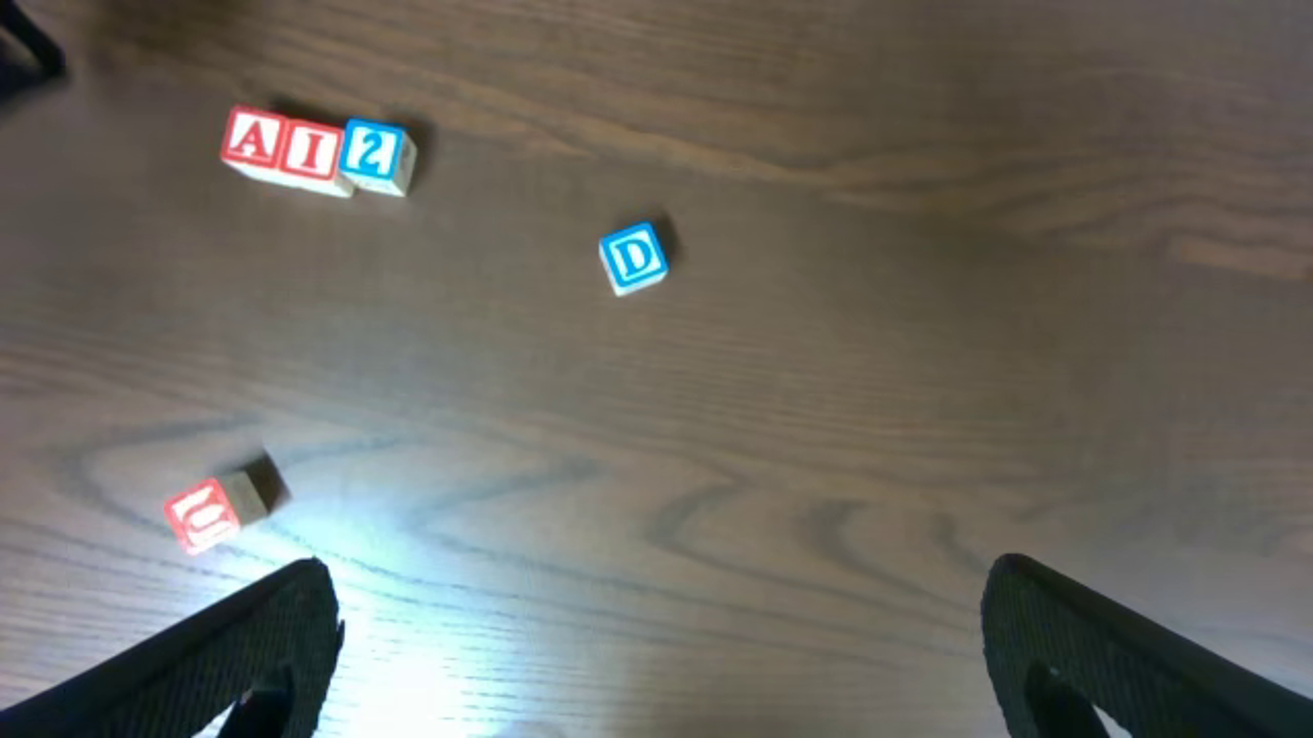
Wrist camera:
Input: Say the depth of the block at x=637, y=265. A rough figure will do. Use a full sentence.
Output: Seen from the camera, the block at x=637, y=265 lies at a depth of 14 inches.
